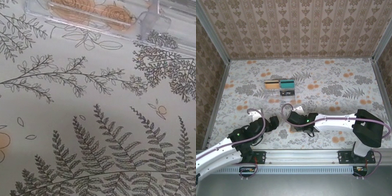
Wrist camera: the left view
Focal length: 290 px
Prompt: Depth estimate for point 115,88, please. Answer in m.
Response: It's 0.227 m away.

Prompt: Could you estimate how far point 85,119 is from the camera, in m?
Response: Approximately 0.209 m.

Prompt: Report the depth value at point 20,186. Answer in m.
Response: I'd estimate 0.176 m.

